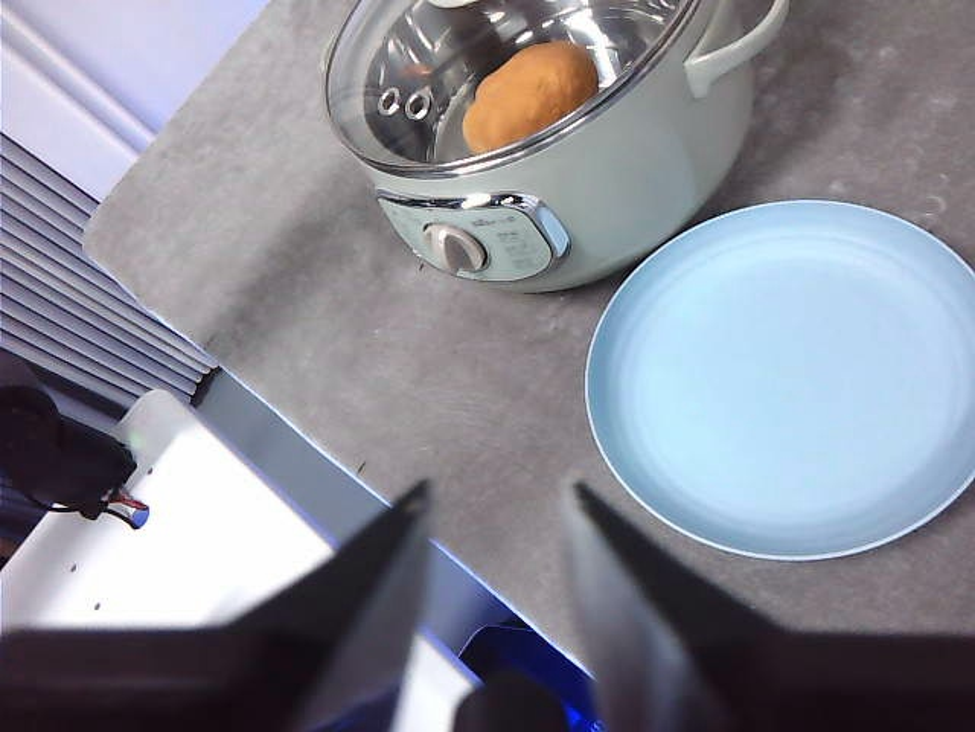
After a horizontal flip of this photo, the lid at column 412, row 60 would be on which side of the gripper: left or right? right
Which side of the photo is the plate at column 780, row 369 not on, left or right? left
